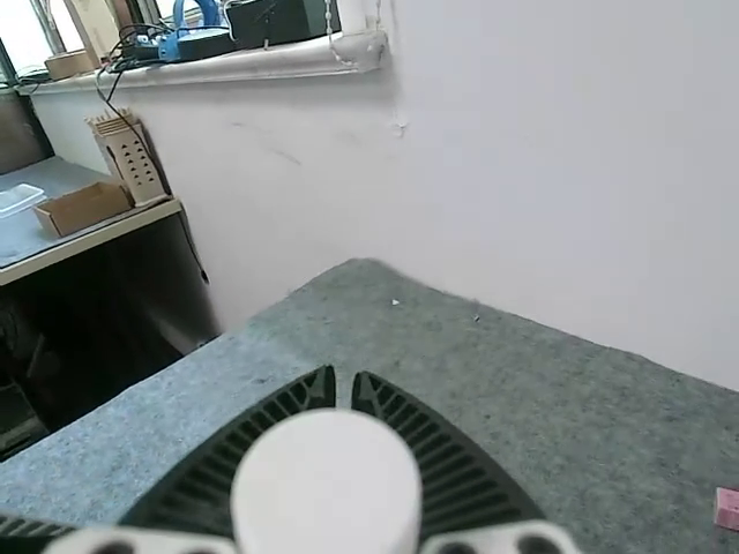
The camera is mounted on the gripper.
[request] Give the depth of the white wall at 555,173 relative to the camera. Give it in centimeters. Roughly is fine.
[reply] 48 cm.
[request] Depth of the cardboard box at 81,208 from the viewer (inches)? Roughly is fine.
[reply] 52 in.
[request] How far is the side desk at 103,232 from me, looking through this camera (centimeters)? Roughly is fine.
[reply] 127 cm.
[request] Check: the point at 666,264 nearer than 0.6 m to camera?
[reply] Yes.
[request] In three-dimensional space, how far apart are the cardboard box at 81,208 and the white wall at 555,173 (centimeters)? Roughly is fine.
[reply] 123 cm.
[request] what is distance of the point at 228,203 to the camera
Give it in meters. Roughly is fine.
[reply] 1.08 m.
